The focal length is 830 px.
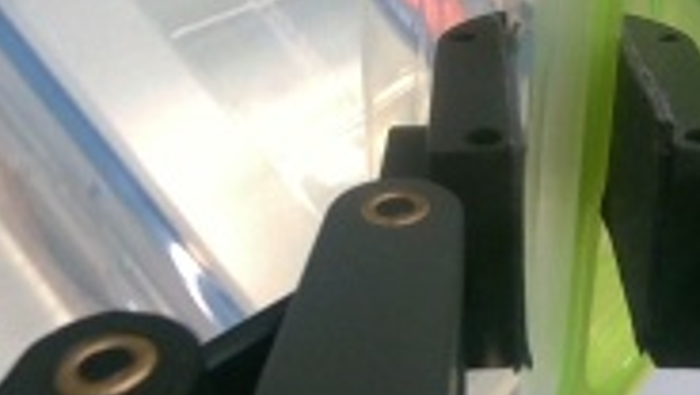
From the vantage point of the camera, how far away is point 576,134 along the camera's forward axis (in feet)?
0.327

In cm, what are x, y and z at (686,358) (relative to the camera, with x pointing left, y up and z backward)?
(-3.7, -1.8, -8.9)

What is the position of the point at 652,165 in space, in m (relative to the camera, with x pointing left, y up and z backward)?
(-0.032, 0.003, -0.084)

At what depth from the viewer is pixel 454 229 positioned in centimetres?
7.4

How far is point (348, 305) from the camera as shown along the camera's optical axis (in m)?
0.068

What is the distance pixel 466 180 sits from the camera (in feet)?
0.271

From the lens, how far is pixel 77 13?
0.161 metres

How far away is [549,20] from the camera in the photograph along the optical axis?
96 mm

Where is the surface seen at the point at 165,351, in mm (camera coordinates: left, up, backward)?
(14, -11, -68)

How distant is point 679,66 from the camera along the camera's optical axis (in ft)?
0.307

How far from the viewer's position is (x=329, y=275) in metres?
0.071

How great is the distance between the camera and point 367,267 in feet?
0.234
